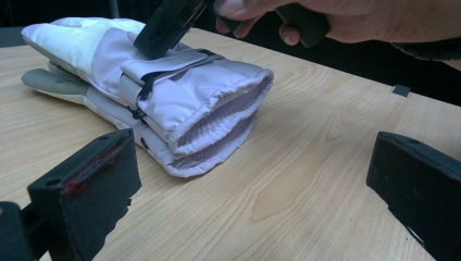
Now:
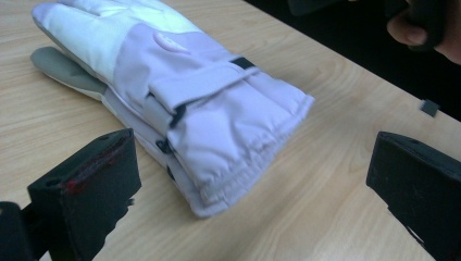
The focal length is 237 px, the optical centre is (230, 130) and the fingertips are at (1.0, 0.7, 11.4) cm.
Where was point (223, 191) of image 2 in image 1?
[191, 144]
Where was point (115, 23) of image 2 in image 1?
[94, 29]
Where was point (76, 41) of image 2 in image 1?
[59, 46]
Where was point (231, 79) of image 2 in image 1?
[195, 60]
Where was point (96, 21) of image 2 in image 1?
[77, 30]
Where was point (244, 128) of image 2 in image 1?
[205, 88]
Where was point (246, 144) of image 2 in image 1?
[207, 96]
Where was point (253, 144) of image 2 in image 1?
[213, 93]
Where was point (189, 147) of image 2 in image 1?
[155, 104]
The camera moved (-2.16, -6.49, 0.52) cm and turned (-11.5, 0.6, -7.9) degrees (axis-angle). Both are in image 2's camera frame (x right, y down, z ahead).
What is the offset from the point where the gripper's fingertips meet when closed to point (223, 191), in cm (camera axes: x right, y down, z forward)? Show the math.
Same point in image 1: (191, 144)
Lens distortion: small
Corrected for the turn = (191, 144) rotated by (11.5, -0.6, 7.9) degrees = (190, 91)
Disparity in y = 91 − 191 = -100 px
Pixels from centre = 91 − 130 = -39 px
Depth = (focal length × move down − pixels from centre × move ahead) / disparity = (237 × (-6.49) − (-39) × 0.52) / (-100) = (-1538.13 − (-20.28)) / (-100) = -1517.85 / (-100) = 15.2 cm
Right of the camera = (x − centre x) × depth / focal length = (223 − 230) × 15.2 / 237 = -0.4 cm
Down from the camera = (y − centre y) × depth / focal length = (191 − 130) × 15.2 / 237 = 3.9 cm
Offset = (right, down, depth) − fingertips = (-0.4, 3.9, 15.2) − (1.0, 0.7, 11.4) = (-1.4, 3.2, 3.8) cm
Would the fingertips close on that exact spot? no
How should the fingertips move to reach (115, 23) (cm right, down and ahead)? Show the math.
Same point in image 1: (94, 29)
Lens distortion: small
Corrected for the turn = (94, 29) rotated by (11.5, -0.6, 7.9) degrees = (94, -56)
Disparity in y = -56 − 23 = -79 px
Pixels from centre = -56 − 130 = -186 px
Depth = (focal length × move down − pixels from centre × move ahead) / disparity = (237 × (-6.49) − (-186) × 0.52) / (-79) = (-1538.13 − (-96.72)) / (-79) = -1441.41 / (-79) = 18.2 cm
Right of the camera = (x − centre x) × depth / focal length = (115 − 230) × 18.2 / 237 = -8.8 cm
Down from the camera = (y − centre y) × depth / focal length = (23 − 130) × 18.2 / 237 = -8.2 cm
Offset = (right, down, depth) − fingertips = (-8.8, -8.2, 18.2) − (1.0, 0.7, 11.4) = (-9.8, -8.9, 6.8) cm
Would the fingertips close on that exact spot? no
